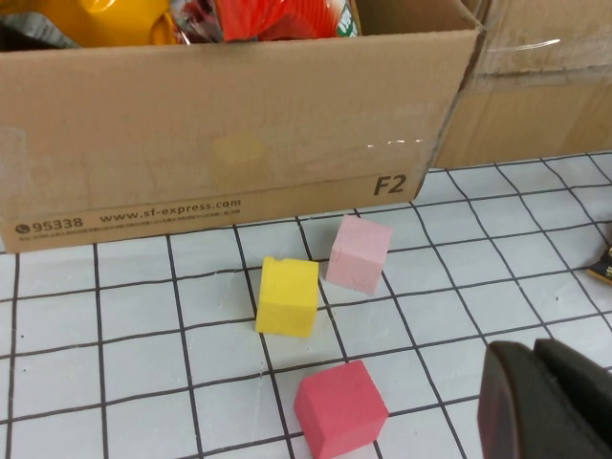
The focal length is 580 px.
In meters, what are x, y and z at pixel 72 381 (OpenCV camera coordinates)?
(-0.137, 0.086, 0.347)

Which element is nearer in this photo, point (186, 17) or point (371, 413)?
point (371, 413)

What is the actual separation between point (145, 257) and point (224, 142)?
0.108 m

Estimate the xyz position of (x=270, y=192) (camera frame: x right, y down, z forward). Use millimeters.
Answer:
(-24, -33, 427)

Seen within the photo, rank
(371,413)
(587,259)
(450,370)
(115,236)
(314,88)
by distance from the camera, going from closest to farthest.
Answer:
1. (371,413)
2. (314,88)
3. (450,370)
4. (115,236)
5. (587,259)

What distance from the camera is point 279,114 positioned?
14.47 inches

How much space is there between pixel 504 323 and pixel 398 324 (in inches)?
3.13

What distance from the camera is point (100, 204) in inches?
15.18

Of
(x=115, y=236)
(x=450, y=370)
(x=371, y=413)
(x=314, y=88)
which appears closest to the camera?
(x=371, y=413)

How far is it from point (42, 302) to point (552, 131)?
0.441m

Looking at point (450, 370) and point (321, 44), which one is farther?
point (450, 370)

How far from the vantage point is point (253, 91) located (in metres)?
0.347

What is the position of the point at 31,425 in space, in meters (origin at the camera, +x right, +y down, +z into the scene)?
(-0.152, 0.105, 0.327)

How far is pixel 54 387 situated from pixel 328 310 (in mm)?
180

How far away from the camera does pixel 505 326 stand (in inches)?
16.44

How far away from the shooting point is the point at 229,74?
0.332 meters

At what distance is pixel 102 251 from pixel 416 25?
0.291m

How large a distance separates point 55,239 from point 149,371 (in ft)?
0.392

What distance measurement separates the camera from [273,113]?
0.365 m

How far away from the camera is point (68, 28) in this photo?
0.367 m

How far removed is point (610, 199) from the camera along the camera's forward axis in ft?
1.748

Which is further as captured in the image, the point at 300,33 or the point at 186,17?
the point at 186,17

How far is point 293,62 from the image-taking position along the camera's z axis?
13.37 inches
